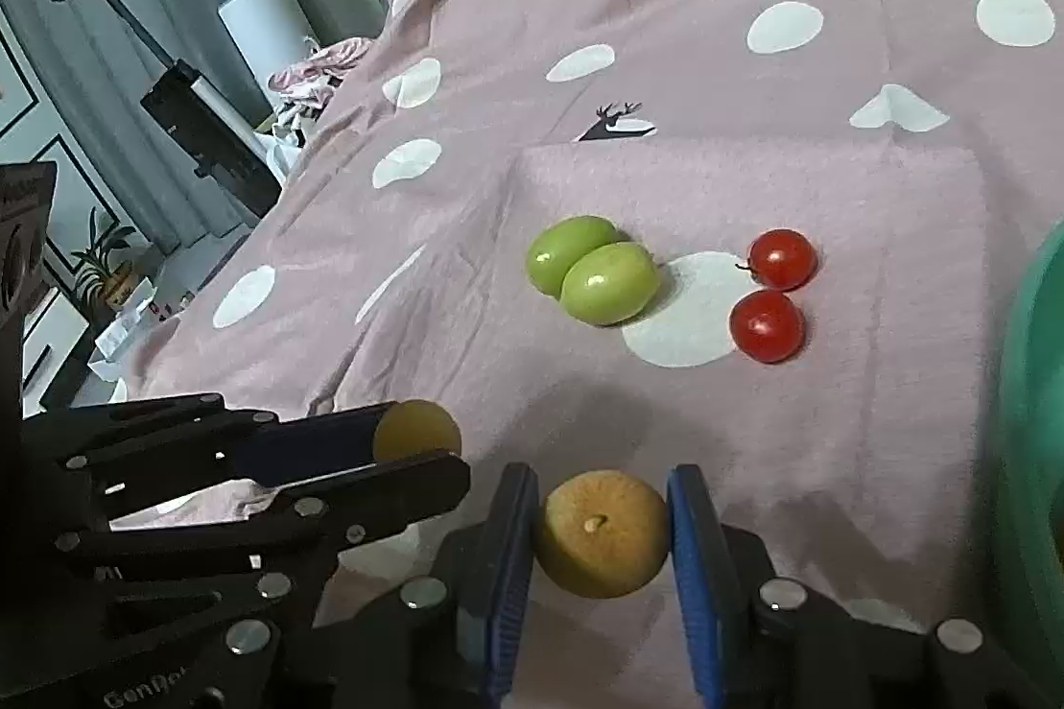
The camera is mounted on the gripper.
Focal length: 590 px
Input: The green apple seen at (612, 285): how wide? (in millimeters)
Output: About 46 mm.
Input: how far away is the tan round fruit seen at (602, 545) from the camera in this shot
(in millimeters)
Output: About 102 mm.
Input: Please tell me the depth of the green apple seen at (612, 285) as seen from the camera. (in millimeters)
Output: About 262 mm.
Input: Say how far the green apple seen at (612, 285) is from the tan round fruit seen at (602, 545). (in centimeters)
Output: About 17.1 cm.
